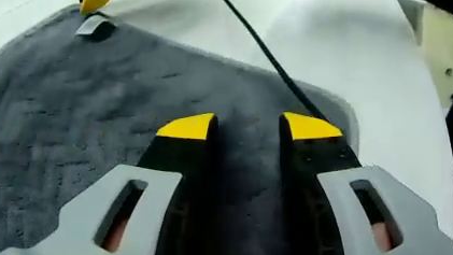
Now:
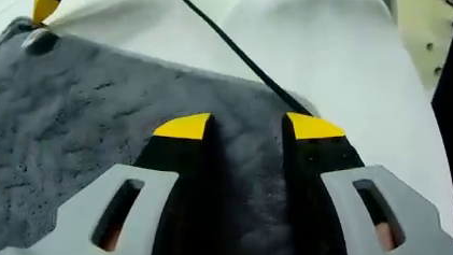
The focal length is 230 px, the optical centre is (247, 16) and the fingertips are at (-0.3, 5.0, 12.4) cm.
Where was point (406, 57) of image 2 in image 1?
[426, 75]
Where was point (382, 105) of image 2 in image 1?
[399, 119]
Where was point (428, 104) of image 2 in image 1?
[443, 120]
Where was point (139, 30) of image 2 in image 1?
[186, 27]
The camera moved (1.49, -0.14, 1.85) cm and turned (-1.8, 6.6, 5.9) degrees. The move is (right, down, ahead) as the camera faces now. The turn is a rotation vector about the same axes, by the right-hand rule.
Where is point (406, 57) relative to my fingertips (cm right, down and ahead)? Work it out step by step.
Same point in image 1: (426, 75)
Lens distortion: too large to triangulate
Depth by eye ≈ 19.3 cm
Right of the camera ≈ 16.5 cm
Down from the camera ≈ 4.2 cm
Offset = (right, down, depth) - fingertips = (16.5, 4.2, 19.3) - (-0.3, 5.0, 12.4) = (16.8, -0.8, 6.9) cm
Between the fingers? no
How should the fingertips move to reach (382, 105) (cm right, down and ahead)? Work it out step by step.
Same point in image 1: (399, 119)
Lens distortion: too large to triangulate
Depth by eye ≈ 14.2 cm
Right of the camera ≈ 10.3 cm
Down from the camera ≈ 6.7 cm
Offset = (right, down, depth) - fingertips = (10.3, 6.7, 14.2) - (-0.3, 5.0, 12.4) = (10.6, 1.7, 1.8) cm
Between the fingers? no
